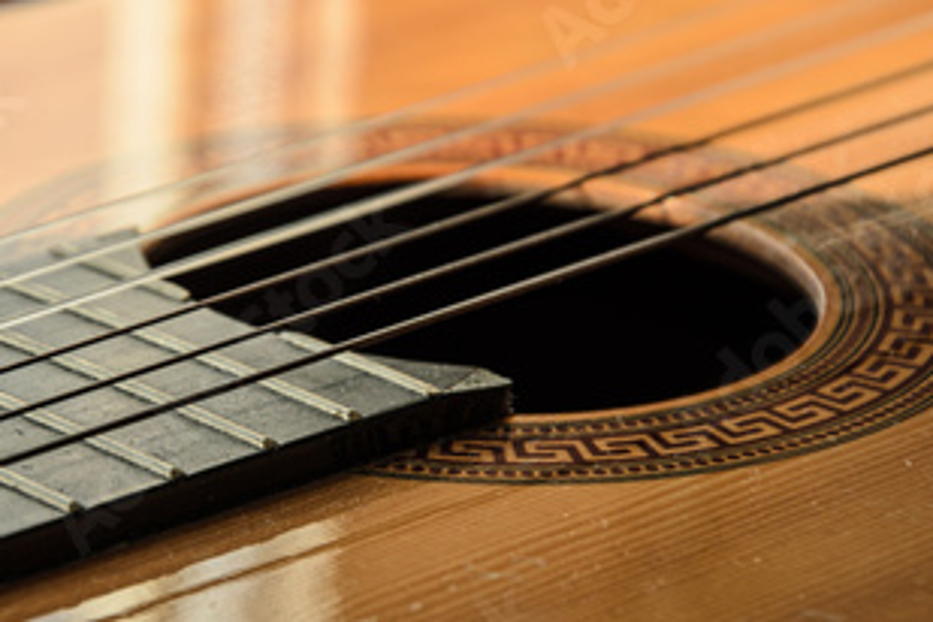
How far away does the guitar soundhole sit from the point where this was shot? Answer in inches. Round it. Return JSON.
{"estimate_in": 17}
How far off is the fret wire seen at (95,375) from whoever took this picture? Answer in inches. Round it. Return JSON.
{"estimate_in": 13}
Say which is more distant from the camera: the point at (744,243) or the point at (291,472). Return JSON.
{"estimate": "point at (744,243)"}
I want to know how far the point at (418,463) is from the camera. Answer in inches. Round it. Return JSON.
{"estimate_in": 13}
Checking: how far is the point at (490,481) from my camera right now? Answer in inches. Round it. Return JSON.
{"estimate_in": 13}
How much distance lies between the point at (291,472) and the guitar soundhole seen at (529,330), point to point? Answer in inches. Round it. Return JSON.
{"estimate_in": 4}
